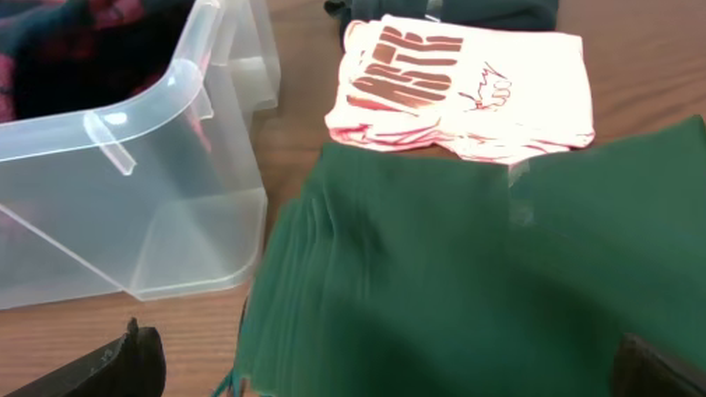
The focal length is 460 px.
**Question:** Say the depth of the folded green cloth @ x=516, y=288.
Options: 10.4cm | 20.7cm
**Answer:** 20.7cm

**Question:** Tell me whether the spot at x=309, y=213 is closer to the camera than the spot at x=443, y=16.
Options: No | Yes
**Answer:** Yes

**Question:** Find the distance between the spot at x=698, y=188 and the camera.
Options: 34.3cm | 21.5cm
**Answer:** 21.5cm

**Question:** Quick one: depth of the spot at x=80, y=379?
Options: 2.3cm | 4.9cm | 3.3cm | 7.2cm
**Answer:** 7.2cm

